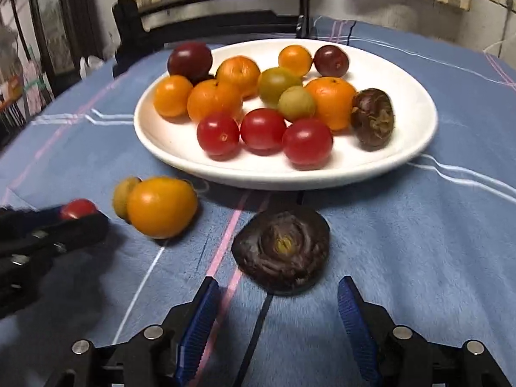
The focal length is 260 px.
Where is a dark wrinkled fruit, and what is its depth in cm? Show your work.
Position in the image: (281, 249)
Edge pixels: (256, 282), (314, 211)
Size in pixels = √((314 − 256)² + (282 − 211)²) = 92 px
Physical size ≈ 4.3 cm
Distance from the camera = focal length × physical size / size in pixels = 260 × 4.3 / 92 = 12.2 cm
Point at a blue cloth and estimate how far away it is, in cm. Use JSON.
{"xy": [489, 240], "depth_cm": 12.9}
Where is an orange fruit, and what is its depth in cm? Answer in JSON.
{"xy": [333, 95], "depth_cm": 16.8}
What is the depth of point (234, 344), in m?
0.111
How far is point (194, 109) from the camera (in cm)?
18.1
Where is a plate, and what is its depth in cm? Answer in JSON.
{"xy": [172, 141], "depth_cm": 18.5}
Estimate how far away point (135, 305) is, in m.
0.123
